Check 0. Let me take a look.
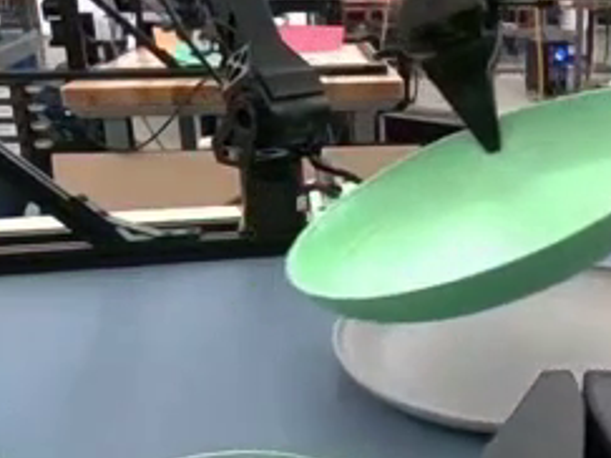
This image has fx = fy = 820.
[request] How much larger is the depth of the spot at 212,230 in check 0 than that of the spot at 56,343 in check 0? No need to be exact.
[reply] 211 millimetres
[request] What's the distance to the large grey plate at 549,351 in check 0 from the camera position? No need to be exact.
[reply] 503 millimetres
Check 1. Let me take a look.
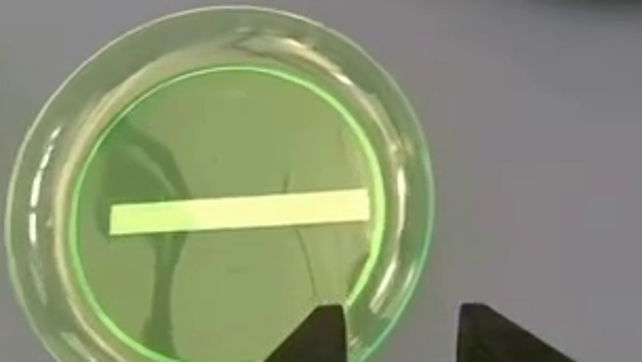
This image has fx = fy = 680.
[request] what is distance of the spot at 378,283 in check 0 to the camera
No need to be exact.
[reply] 468 millimetres
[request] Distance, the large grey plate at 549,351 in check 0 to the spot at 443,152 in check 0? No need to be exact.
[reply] 161 millimetres
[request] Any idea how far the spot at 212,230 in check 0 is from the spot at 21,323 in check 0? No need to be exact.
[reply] 215 millimetres
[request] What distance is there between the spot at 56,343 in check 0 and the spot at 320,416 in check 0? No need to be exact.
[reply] 222 millimetres
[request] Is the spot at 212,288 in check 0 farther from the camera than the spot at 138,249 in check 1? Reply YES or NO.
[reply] YES
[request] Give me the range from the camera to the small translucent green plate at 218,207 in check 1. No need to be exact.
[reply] 258 millimetres
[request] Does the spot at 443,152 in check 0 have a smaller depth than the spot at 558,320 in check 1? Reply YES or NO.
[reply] NO
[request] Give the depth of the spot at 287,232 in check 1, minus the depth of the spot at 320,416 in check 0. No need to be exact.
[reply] -209 millimetres
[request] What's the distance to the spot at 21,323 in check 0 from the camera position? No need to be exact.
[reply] 642 millimetres
